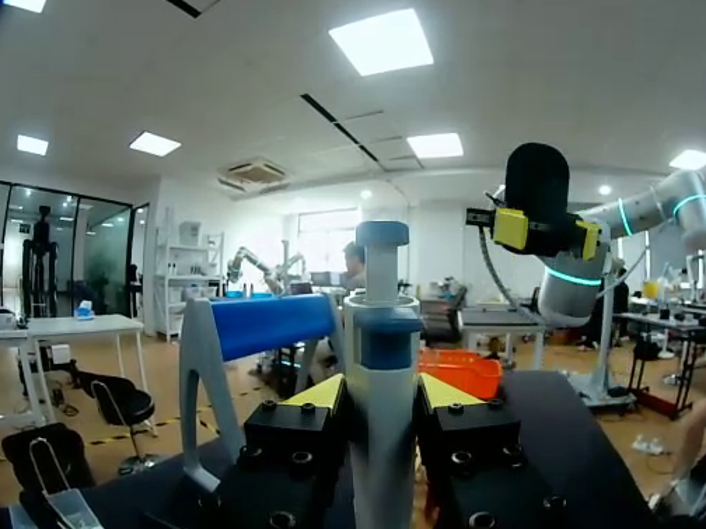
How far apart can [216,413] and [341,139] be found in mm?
3387

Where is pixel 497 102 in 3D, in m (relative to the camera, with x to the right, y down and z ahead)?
(1.293, -1.500, 2.198)

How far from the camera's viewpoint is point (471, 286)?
5075 mm

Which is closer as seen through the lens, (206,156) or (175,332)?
(206,156)

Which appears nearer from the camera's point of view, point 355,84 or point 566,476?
point 566,476

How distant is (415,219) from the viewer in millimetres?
5588

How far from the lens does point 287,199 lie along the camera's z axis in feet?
18.217

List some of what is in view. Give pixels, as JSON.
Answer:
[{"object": "pipette", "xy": [384, 336]}]

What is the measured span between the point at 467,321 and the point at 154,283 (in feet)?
14.673

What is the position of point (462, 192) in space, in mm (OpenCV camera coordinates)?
(1862, -1243, 4738)

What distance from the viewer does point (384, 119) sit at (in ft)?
9.053

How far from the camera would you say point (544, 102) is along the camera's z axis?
2010mm

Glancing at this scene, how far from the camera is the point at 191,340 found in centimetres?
27.7

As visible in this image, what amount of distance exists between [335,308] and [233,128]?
3.084 m

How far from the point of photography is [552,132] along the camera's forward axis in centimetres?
247.0

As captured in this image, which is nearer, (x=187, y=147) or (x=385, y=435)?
(x=385, y=435)

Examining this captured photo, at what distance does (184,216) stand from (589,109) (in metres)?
5.723

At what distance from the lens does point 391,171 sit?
4206 mm
